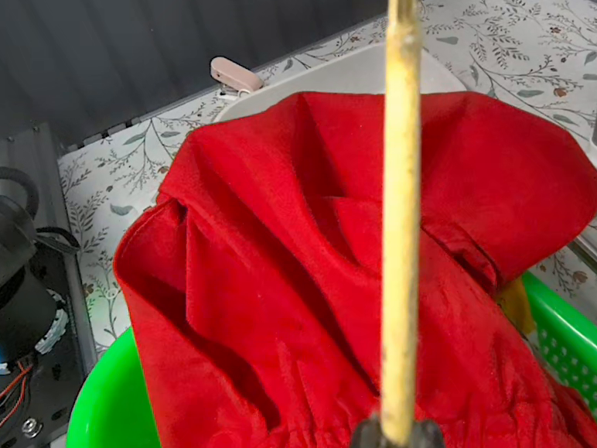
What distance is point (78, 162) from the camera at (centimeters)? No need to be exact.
66 cm
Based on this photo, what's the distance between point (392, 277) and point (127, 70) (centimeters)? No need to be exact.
70 cm
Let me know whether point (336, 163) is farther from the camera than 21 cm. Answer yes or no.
Yes
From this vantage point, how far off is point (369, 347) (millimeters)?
239 mm
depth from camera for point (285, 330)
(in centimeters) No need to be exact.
26 cm
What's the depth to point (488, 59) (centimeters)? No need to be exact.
62 cm
